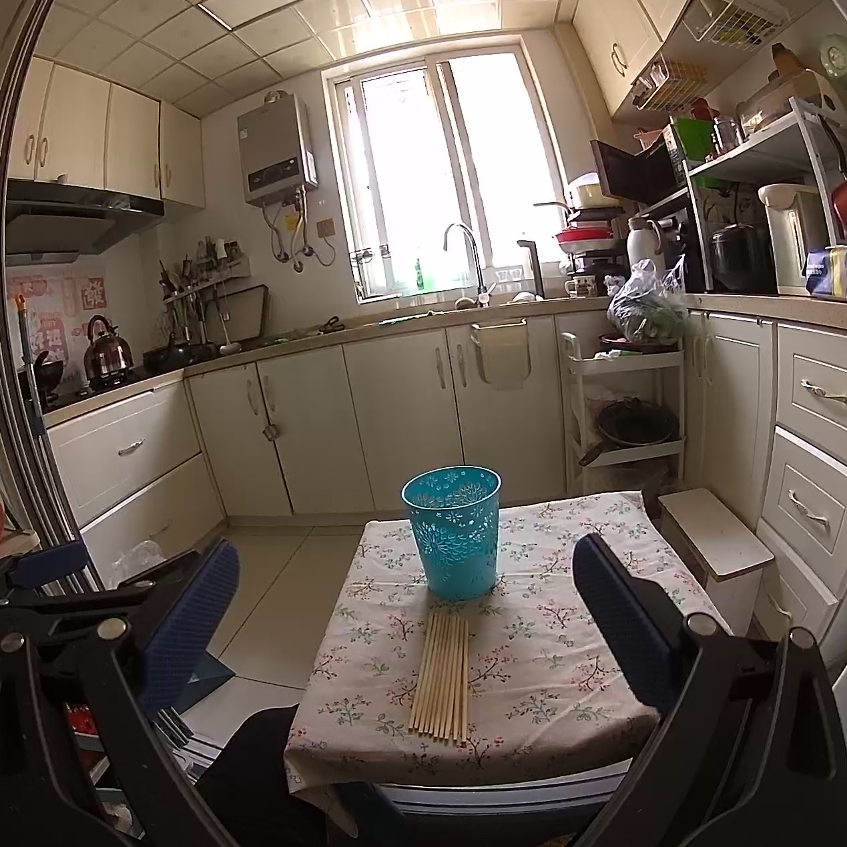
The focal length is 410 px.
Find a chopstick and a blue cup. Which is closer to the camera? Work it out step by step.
Chopstick: pixel (438, 713), depth ≈ 35.1 cm
Blue cup: pixel (445, 538), depth ≈ 50.5 cm
Depths: 35.1 < 50.5
Closer to the camera: chopstick
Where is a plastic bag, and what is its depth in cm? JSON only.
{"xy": [649, 312], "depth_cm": 96.1}
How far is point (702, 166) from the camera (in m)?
0.820
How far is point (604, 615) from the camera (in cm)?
9.4
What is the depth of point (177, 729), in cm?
65.0
